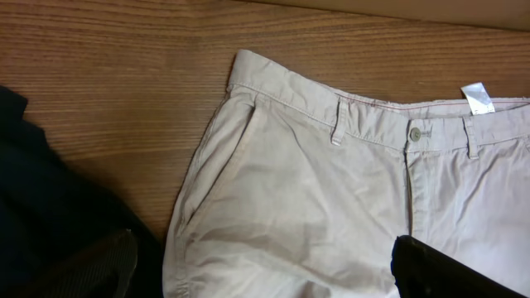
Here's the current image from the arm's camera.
1. which object is farther from the fingertips, the small white label at pixel (481, 104) or the button at pixel (415, 132)? just the name please.
the small white label
2. Answer with one object name: which is closer to the gripper's fingertips, the waistband at pixel (379, 121) or the shorts at pixel (332, 170)?
the shorts
3. Is the black garment at pixel (61, 212) to the right of the gripper? Return a boolean.
false
4. For moving the black garment at pixel (61, 212) to the small white label at pixel (481, 104), state the direction in the image: up or down.
up
5. Seen from the camera, does the black garment at pixel (61, 212) have to move closer or farther to get over to the small white label at pixel (481, 104)?
farther
